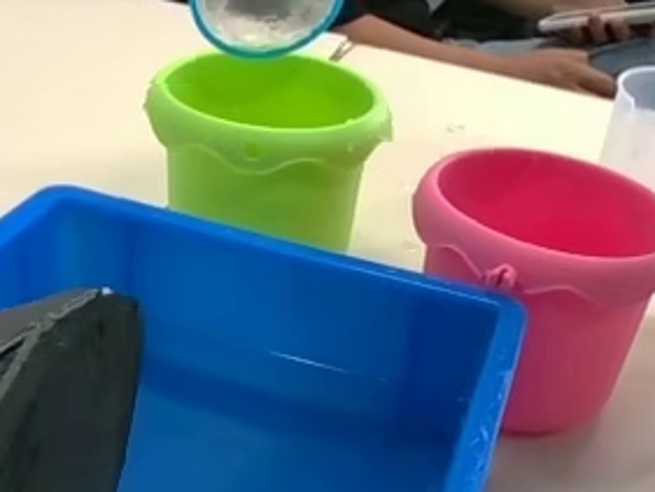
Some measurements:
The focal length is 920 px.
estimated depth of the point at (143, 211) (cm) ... 34.6
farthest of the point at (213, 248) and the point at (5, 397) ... point at (213, 248)
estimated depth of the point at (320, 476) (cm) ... 32.9
